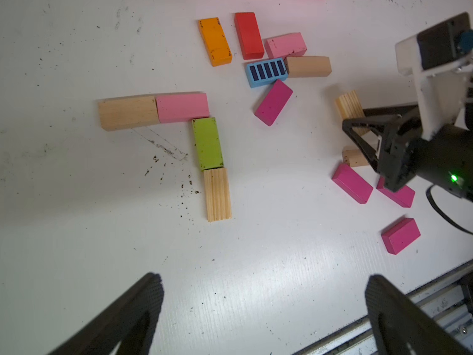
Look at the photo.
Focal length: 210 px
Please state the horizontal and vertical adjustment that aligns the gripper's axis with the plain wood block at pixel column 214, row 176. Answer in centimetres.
You'd move 6.2 centimetres to the left and 4.1 centimetres down.
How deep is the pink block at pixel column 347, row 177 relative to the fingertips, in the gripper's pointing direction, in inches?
8.1 inches from the fingertips.
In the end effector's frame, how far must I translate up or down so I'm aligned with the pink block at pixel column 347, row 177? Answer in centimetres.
The TCP, moving up or down in the gripper's own frame to center on the pink block at pixel column 347, row 177, needs to go 6.8 centimetres down.
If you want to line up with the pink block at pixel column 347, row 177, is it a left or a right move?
Right, that's it.
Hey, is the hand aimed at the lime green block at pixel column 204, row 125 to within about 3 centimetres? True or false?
False
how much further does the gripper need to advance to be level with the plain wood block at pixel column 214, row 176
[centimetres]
16.2 centimetres more.
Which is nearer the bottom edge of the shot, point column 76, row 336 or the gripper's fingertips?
Point column 76, row 336 is nearer the bottom of the shot than the gripper's fingertips.
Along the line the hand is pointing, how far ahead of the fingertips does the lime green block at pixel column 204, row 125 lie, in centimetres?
19.3 centimetres more.
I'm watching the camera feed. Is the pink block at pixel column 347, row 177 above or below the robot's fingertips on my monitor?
The pink block at pixel column 347, row 177 appears above the robot's fingertips in the photo.
